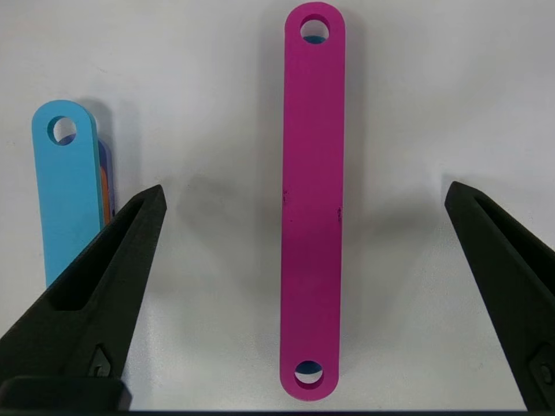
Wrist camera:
Q1. I'd like to know the distance between the pink strip at (312, 203) and the spot at (469, 79). Measure in cm.
A1. 7.0 centimeters

